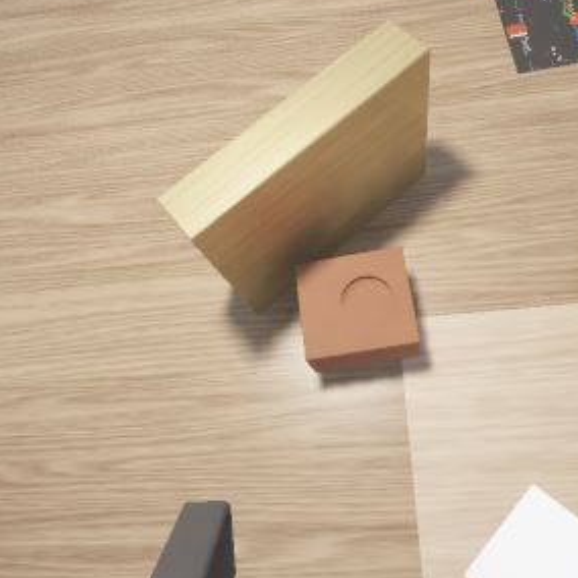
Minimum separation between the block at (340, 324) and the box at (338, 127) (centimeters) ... 0.5 cm
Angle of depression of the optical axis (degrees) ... 65 deg
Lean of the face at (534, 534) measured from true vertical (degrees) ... 67 deg
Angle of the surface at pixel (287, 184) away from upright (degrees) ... 0 deg
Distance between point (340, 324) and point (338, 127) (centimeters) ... 10.5 cm
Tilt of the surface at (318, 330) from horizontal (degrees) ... 0 deg
